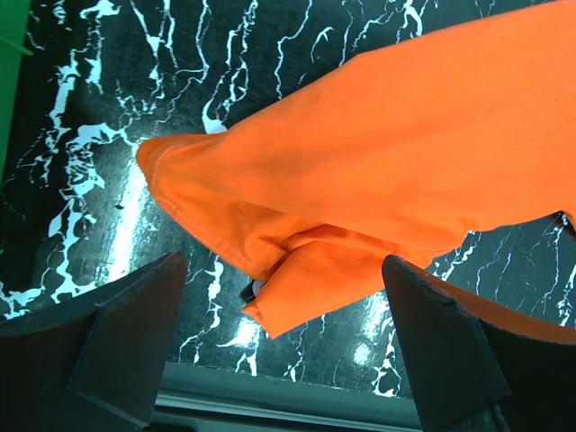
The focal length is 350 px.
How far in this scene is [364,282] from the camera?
0.24 m

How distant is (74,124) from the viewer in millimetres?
227

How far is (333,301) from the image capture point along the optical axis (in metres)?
0.24

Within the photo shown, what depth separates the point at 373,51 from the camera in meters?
0.23

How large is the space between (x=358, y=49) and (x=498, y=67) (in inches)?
3.79

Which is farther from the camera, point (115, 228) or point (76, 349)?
point (115, 228)

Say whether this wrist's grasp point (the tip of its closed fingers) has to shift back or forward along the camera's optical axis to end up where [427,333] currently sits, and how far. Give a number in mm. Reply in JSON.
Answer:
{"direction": "back", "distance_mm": 46}

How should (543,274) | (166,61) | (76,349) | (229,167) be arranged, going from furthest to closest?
(543,274), (166,61), (229,167), (76,349)

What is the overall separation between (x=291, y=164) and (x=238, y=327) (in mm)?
137

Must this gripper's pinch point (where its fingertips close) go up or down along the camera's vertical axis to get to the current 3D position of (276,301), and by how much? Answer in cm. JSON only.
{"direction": "down", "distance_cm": 3.6}

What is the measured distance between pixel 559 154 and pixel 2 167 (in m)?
0.38

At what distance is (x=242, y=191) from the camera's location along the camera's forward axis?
0.21 m

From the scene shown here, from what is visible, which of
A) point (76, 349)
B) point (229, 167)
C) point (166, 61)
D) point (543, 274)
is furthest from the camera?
point (543, 274)

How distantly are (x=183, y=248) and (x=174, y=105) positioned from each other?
10.0 centimetres

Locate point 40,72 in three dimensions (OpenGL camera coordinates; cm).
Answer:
(-15.7, 9.2, -21.8)

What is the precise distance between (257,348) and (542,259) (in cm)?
26.7

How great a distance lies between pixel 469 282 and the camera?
1.003 feet

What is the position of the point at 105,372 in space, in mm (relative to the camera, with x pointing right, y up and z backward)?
(-45, -38, -85)

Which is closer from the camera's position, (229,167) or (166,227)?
(229,167)

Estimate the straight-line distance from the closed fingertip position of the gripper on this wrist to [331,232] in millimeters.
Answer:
90

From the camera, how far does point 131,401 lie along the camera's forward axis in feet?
0.33

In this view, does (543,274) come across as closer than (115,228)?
No

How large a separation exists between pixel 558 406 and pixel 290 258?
0.629ft

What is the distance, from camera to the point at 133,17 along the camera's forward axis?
0.22 meters

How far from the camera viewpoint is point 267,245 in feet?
0.79

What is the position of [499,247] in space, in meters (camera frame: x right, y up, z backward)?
(0.185, -0.025, -0.306)

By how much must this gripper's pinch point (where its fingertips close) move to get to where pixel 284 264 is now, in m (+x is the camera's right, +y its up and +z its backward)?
(-0.001, -0.012, -0.094)
